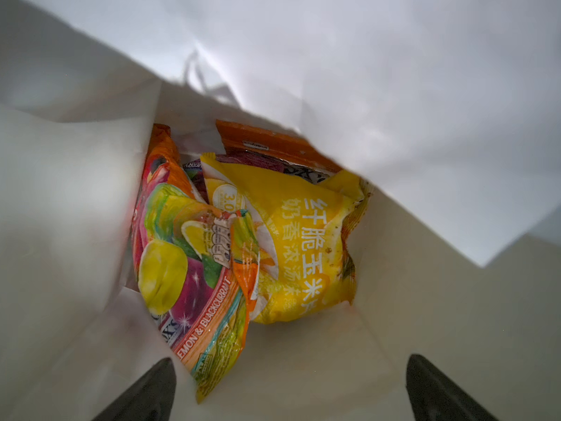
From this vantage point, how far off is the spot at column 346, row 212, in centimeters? 17.4 cm.
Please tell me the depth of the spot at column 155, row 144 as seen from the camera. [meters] 0.184 m.
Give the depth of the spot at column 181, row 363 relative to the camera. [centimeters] 14.5 cm.
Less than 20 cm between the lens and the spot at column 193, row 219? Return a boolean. True
